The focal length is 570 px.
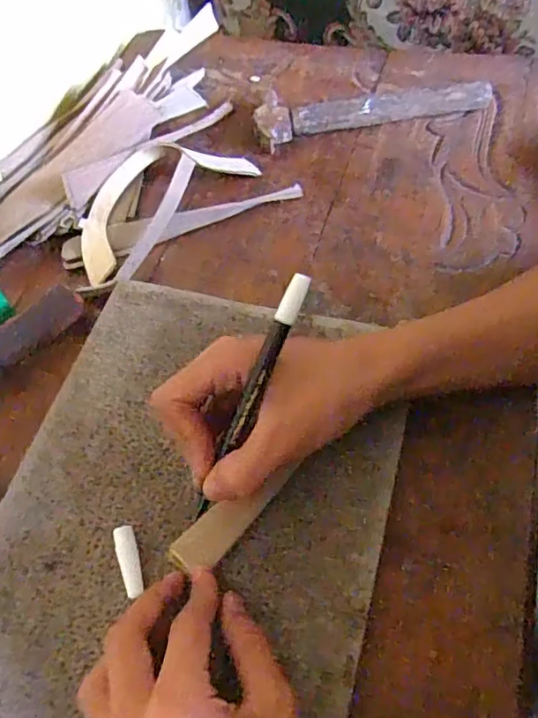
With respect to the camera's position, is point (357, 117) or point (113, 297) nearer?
point (113, 297)

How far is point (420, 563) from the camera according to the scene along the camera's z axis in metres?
0.308

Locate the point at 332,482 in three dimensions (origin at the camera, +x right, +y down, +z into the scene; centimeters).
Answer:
(3.6, 7.0, 32.0)

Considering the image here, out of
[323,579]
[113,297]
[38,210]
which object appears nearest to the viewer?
[323,579]

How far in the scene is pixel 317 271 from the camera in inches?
16.91

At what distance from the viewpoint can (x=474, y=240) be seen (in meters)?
0.434

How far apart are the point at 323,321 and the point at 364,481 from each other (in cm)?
11.3

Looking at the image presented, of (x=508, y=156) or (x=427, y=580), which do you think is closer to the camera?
(x=427, y=580)

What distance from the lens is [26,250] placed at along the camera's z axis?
452 mm

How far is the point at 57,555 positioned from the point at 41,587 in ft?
0.057

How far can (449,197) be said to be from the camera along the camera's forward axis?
460 millimetres

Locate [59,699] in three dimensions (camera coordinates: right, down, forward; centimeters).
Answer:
(-10.1, 16.4, 27.2)

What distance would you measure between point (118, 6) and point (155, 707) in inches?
31.57

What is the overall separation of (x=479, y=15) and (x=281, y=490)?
1.696ft

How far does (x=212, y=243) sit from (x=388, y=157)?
175 millimetres

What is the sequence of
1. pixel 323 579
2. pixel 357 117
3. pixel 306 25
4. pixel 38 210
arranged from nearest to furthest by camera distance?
pixel 323 579
pixel 38 210
pixel 357 117
pixel 306 25

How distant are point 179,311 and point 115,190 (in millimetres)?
146

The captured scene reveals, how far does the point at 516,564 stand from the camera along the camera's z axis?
0.311 m

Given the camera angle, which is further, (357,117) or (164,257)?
(357,117)

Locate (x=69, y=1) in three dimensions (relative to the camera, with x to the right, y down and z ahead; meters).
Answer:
(-0.257, -0.460, 0.727)

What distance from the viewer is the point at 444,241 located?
1.431ft

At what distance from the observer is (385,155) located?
1.609ft

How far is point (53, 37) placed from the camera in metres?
0.759
